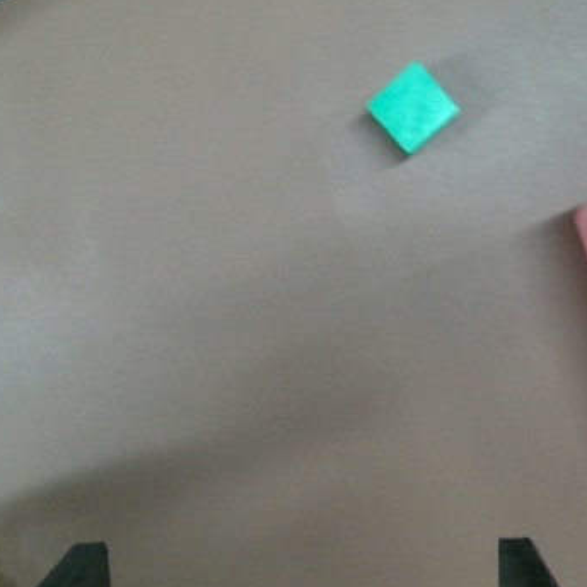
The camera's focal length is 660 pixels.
- State the lateral offset of the green cube at (x=415, y=108) with respect to the gripper tips. (in mm) A rough figure will do.
- 63 mm right
- Which way, up or down in the wrist camera picture, should the jaws move so they point straight at the green cube at (x=415, y=108)?
- up
- Is the green cube at (x=415, y=108) still farther away than 270 mm along the line the tool tip is pointing?
- yes
